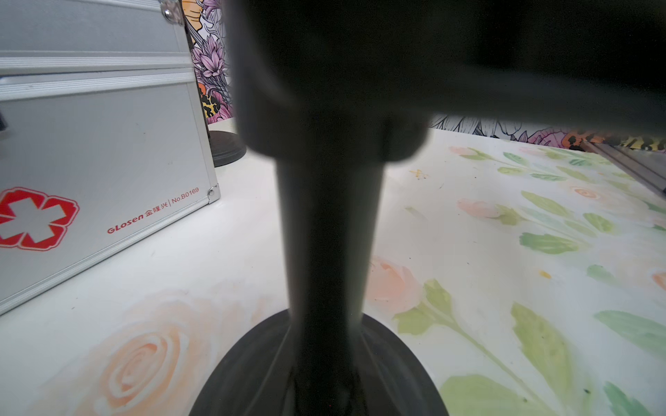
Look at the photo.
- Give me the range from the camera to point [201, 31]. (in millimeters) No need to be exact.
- About 476 mm
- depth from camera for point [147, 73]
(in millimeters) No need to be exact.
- About 168 mm
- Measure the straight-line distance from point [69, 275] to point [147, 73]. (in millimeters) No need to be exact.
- About 143 mm
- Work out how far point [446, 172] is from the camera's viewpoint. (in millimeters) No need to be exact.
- About 337 mm
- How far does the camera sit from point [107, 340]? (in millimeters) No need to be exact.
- About 133 mm
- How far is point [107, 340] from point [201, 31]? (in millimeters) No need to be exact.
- About 542 mm
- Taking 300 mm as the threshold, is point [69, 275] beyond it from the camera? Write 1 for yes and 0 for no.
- 0
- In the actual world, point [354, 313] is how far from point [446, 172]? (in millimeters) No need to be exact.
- About 326 mm
